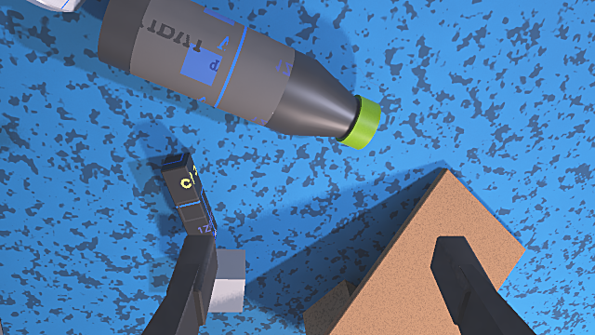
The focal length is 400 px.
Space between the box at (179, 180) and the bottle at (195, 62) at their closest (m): 0.045
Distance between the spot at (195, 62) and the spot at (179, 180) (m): 0.085
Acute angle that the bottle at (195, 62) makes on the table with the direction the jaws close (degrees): 25
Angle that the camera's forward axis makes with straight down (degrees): 29
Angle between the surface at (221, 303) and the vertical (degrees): 90
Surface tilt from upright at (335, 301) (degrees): 0
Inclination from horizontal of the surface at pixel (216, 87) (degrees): 16
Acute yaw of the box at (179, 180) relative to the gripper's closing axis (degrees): 78
